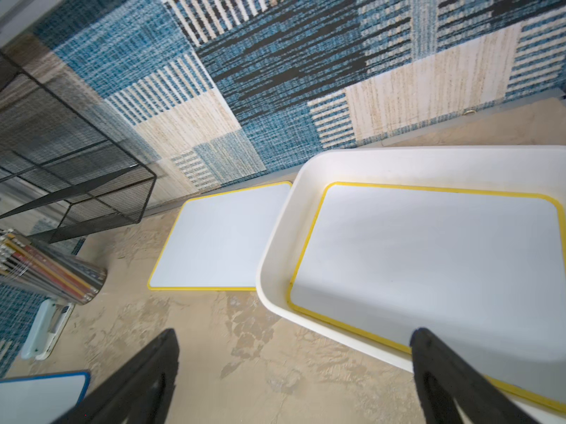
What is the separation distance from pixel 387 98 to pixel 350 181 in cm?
15.7

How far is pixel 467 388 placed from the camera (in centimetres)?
6.4

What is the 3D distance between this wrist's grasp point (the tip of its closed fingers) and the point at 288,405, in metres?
0.260

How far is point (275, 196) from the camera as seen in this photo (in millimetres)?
494

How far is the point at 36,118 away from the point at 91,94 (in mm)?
154

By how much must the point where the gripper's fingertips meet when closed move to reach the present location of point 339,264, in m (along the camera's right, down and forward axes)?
(0.079, 0.023, 0.258)

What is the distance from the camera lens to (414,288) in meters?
0.293

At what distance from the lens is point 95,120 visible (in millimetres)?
511

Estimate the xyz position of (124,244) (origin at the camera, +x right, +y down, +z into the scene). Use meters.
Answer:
(-0.410, 0.079, 0.645)

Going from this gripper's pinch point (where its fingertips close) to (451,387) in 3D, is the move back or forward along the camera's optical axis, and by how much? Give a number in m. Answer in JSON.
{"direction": "back", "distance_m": 0.026}

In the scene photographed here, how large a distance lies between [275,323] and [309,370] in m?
0.076

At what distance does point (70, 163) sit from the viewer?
0.574 meters

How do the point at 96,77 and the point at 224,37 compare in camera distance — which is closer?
the point at 224,37

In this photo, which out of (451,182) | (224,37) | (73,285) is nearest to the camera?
(451,182)

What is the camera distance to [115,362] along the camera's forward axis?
1.456 feet

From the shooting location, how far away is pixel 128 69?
0.425m

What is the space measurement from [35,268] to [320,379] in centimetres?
57.1

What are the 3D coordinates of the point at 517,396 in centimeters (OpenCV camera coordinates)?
(21.4, 15.7, 20.6)

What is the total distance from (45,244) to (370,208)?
0.654 metres

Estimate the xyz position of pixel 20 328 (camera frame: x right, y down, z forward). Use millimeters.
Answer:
(-662, 275, 644)

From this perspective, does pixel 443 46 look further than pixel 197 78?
No

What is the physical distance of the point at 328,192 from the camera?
423 millimetres

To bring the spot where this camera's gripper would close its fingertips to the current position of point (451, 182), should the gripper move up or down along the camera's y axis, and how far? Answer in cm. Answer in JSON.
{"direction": "up", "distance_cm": 8.9}

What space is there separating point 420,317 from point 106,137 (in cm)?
60.3

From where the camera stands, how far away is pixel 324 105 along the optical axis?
442mm

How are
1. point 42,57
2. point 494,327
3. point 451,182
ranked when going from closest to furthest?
point 494,327
point 451,182
point 42,57

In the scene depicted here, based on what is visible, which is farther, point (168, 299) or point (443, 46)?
point (168, 299)
